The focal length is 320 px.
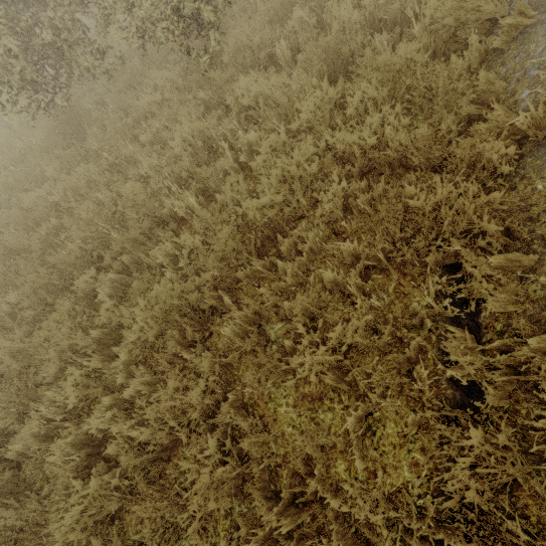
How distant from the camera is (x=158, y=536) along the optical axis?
9.06 feet

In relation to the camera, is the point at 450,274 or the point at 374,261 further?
the point at 374,261

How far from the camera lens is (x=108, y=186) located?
5.65 m

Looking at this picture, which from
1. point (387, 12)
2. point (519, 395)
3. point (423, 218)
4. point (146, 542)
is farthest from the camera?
point (387, 12)

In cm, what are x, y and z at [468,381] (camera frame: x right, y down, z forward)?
(151, 84, 242)

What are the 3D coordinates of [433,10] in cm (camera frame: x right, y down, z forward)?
(182, -295, 361)

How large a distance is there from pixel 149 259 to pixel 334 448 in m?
3.03

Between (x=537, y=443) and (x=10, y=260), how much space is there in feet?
25.0

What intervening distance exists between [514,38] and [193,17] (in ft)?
16.5

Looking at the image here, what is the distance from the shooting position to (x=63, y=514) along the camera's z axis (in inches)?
105

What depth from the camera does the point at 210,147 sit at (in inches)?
204

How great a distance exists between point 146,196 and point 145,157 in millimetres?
892

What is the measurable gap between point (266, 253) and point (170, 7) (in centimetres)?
365

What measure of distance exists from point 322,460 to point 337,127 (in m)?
3.40

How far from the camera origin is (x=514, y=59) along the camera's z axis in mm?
3096

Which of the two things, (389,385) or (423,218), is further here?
(423,218)

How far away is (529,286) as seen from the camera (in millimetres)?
2367

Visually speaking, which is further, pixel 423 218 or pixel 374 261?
pixel 374 261

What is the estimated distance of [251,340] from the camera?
3.41 metres

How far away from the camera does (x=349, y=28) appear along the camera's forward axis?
429 centimetres

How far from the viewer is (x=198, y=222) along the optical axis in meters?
4.04

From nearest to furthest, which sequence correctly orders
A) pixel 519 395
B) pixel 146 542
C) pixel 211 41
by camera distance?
pixel 519 395
pixel 146 542
pixel 211 41

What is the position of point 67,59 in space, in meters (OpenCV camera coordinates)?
(-3.94, -4.10, 6.42)
